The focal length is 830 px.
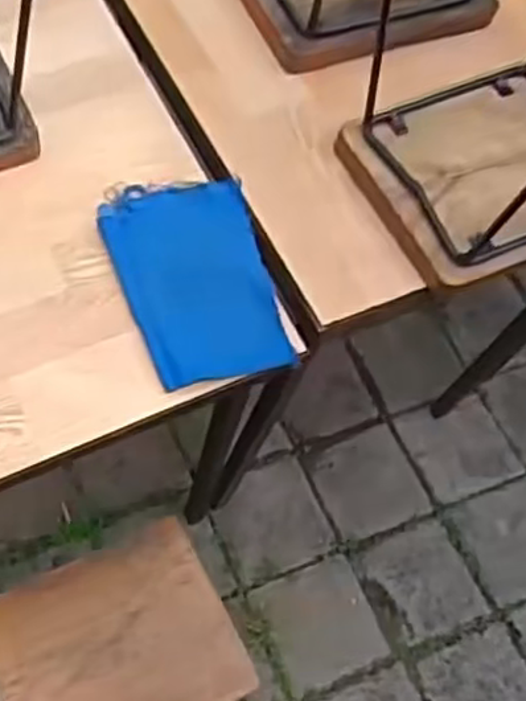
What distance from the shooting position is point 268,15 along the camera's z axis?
109.3 centimetres

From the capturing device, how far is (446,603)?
1596mm

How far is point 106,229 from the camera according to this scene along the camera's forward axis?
3.003ft

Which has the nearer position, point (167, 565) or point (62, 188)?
point (62, 188)

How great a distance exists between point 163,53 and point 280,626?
99.3 cm

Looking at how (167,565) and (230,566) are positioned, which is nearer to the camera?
(167,565)

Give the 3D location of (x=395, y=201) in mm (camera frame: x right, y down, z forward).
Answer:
(144, -163, 987)

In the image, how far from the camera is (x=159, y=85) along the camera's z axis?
3.423ft

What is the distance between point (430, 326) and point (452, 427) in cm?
23.2

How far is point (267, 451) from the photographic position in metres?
1.662

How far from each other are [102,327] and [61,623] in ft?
1.278

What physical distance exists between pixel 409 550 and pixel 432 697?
10.60 inches

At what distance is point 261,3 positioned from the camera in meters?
1.103

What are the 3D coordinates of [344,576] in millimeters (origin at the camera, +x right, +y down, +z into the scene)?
(152, 428, 1578)

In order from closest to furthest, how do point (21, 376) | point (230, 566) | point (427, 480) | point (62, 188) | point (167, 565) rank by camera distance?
point (21, 376)
point (62, 188)
point (167, 565)
point (230, 566)
point (427, 480)

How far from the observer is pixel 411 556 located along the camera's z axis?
1622 mm

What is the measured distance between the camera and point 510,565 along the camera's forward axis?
1.692 meters

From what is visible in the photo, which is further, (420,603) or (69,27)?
(420,603)

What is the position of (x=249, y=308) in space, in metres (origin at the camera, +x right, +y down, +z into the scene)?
(-0.017, -0.042, 0.901)

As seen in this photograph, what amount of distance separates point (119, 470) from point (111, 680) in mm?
658

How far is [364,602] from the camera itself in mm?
1566

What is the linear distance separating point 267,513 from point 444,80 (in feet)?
2.664

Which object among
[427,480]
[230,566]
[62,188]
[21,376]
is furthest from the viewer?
[427,480]
